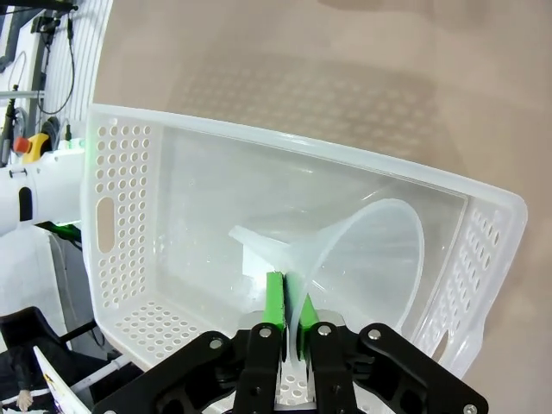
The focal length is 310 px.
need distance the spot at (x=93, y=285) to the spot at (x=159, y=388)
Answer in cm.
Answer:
22.5 centimeters.
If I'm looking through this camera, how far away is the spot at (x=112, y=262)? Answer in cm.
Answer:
26.7 centimeters.
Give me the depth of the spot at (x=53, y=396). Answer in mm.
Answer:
1198 millimeters.
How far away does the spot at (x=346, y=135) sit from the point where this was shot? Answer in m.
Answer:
0.202 meters.
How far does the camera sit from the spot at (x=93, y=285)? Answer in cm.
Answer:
25.3 centimeters.
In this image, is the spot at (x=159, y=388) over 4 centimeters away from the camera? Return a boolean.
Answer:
True
